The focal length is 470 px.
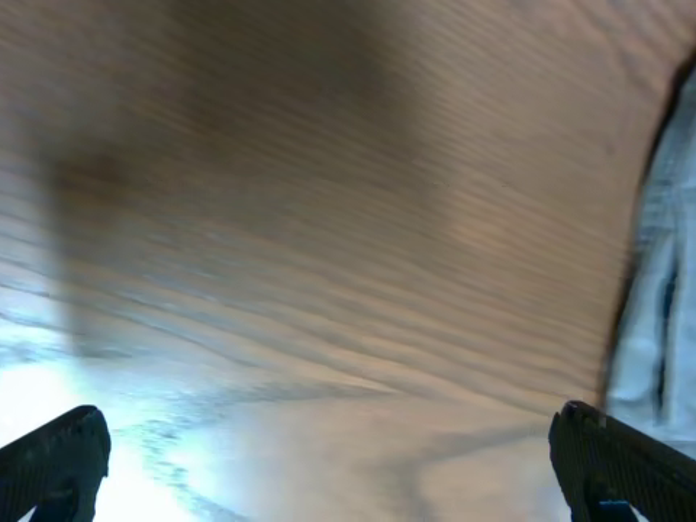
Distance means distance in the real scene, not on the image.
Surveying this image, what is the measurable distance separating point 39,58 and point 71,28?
0.045 ft

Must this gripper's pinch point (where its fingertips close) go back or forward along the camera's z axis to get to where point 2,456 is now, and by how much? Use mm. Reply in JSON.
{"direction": "back", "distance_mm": 27}

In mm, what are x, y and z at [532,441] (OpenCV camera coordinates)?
(98, 96, 251)

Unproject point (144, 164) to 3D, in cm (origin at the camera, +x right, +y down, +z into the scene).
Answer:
(-6.9, -3.3, 15.7)

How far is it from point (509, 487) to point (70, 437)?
233 millimetres

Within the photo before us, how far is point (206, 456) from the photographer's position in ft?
0.586

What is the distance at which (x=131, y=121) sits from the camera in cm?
15.3

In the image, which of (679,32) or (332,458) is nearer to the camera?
(332,458)

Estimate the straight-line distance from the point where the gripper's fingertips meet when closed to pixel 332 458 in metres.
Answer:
0.119

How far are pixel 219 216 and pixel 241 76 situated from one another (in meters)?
0.051

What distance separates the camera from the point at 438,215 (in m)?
0.208

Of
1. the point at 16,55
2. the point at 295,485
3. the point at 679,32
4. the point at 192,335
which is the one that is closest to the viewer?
the point at 16,55

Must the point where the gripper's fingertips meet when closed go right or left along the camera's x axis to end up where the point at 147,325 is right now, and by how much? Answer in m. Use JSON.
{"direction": "left", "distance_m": 0.067}

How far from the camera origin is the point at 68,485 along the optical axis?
0.081 metres

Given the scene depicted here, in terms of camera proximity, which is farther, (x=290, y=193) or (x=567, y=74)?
(x=567, y=74)

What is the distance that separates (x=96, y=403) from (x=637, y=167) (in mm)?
280

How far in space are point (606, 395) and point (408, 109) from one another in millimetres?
200

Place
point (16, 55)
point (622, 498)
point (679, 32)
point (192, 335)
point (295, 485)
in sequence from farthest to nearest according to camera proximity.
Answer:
1. point (679, 32)
2. point (295, 485)
3. point (192, 335)
4. point (16, 55)
5. point (622, 498)

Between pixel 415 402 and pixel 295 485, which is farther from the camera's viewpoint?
pixel 415 402

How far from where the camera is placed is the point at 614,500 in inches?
3.12

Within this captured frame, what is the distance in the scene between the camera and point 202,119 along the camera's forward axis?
0.533 feet

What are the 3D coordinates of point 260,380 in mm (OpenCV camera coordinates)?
(-35, 47, 184)

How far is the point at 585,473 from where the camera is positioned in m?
0.084

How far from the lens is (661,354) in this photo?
28.7 centimetres

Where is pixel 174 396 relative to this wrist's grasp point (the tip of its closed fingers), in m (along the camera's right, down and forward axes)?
(-0.060, 0.016, 0.076)

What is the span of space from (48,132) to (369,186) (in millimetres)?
114

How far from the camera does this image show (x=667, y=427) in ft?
0.975
